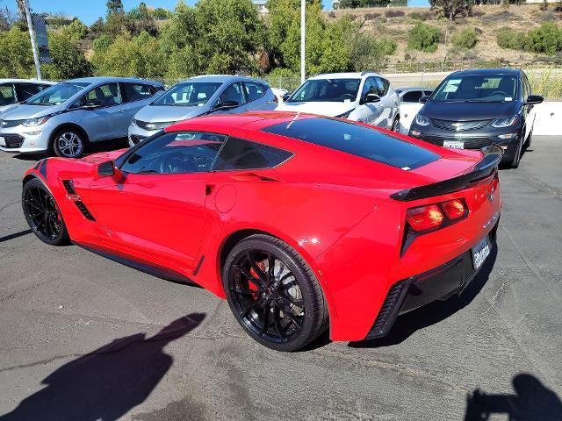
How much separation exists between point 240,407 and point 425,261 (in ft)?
4.07

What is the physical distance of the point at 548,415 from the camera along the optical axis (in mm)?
2297

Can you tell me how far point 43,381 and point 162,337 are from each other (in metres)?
0.73

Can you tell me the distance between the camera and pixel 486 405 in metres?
2.39

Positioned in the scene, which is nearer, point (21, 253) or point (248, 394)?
point (248, 394)

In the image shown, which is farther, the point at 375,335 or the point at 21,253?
the point at 21,253

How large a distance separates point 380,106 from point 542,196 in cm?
444

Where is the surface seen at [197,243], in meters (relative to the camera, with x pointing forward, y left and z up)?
(3.17, 0.58, -0.23)

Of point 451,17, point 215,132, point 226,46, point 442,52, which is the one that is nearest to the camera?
point 215,132

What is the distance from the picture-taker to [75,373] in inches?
107

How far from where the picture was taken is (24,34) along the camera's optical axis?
32.7 meters

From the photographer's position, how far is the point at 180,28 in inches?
1384

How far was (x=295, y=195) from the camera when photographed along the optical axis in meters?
2.66

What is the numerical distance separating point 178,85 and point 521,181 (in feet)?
23.2

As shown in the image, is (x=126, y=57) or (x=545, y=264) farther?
(x=126, y=57)

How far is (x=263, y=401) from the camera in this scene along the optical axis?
2.46m

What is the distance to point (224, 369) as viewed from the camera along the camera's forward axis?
2732 mm

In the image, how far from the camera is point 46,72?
3706 cm

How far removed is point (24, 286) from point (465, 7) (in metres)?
82.2

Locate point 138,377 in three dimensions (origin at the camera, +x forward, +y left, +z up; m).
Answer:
(2.67, 0.82, -0.97)

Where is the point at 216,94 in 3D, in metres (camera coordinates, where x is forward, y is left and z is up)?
(9.52, 1.33, 2.40)

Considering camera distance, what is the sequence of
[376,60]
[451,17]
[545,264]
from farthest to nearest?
[451,17]
[376,60]
[545,264]

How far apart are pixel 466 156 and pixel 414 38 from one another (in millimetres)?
64632
